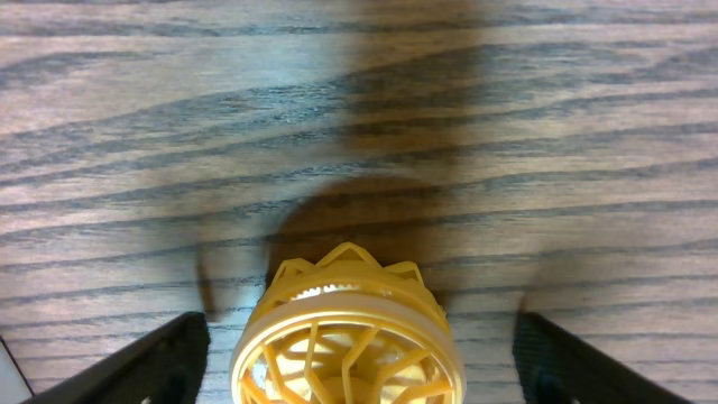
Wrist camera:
| the yellow ribbed round toy near (348, 341) observed depth (millimetres) | 71 |
